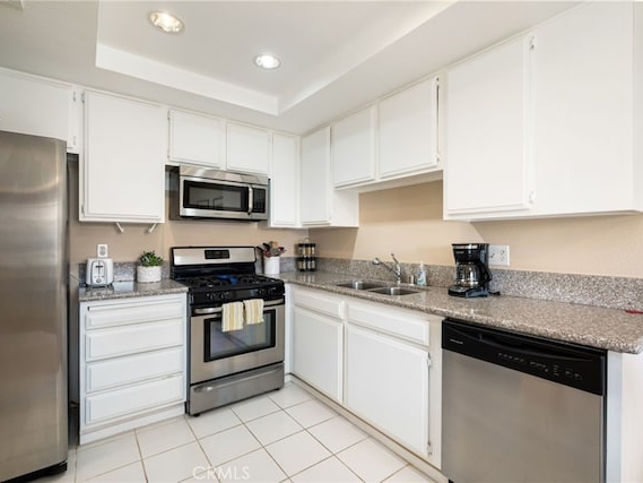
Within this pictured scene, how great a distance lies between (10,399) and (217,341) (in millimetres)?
1112

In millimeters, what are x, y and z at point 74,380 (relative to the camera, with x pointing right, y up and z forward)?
(-1755, -986, 2374)

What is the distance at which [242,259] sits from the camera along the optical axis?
126 inches

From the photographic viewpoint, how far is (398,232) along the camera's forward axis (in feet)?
8.93

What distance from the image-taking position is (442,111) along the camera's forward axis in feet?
6.60

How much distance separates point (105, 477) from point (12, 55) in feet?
7.71

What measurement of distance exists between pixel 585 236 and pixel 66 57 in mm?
2972

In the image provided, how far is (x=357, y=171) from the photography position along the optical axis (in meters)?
2.63

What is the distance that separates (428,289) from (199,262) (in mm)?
1925

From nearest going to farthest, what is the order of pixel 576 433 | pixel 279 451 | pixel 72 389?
pixel 576 433 < pixel 279 451 < pixel 72 389

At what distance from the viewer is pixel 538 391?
131 cm

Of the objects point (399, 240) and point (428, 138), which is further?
point (399, 240)

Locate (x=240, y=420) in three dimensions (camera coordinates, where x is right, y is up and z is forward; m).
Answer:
(-0.56, -1.23, 2.30)

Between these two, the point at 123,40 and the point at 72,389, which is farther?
the point at 72,389

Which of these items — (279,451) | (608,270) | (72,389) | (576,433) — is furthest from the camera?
(72,389)

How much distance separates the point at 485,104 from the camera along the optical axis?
1.79 metres

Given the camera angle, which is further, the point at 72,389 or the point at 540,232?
the point at 72,389

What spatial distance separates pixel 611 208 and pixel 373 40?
144 centimetres

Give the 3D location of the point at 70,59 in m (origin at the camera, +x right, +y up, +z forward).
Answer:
(-1.44, 1.04, 1.92)

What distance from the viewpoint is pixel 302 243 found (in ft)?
11.8

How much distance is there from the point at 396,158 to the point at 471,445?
1.69m

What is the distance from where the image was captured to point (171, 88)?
2.29m

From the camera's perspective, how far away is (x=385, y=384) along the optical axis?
1.97 meters
